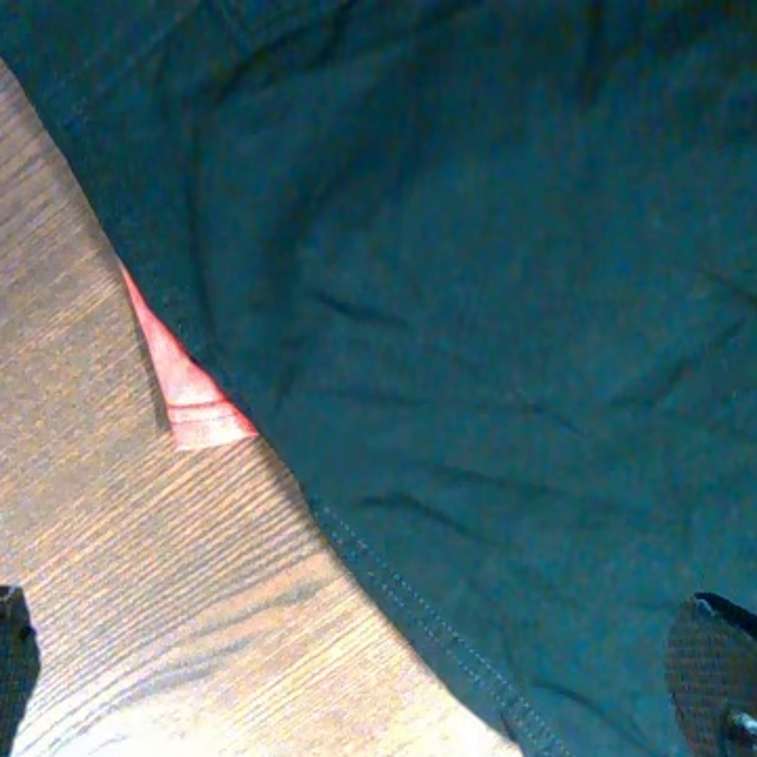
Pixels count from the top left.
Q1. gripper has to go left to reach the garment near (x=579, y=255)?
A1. No.

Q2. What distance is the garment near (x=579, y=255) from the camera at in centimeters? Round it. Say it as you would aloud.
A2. Twenty-three centimetres.

